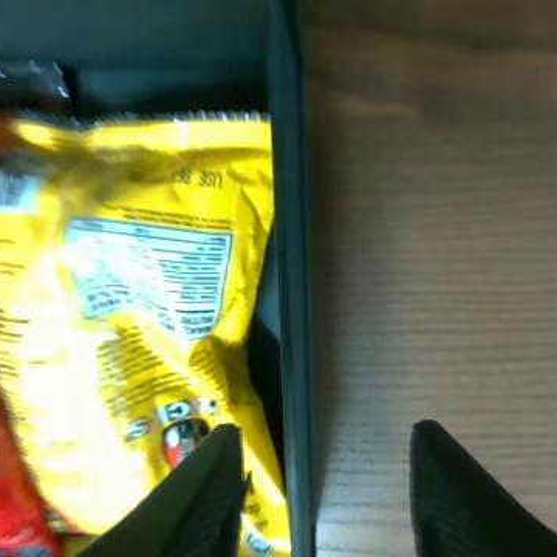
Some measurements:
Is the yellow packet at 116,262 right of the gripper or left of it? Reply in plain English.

In this image, the yellow packet at 116,262 sits on the gripper's left.

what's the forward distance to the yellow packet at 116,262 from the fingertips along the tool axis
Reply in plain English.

The approach-axis offset between the TCP and the yellow packet at 116,262 is 46mm.

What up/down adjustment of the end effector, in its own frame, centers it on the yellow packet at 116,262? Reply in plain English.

For the arm to point straight at the yellow packet at 116,262, its up/down shift in the tool frame is 21mm up.

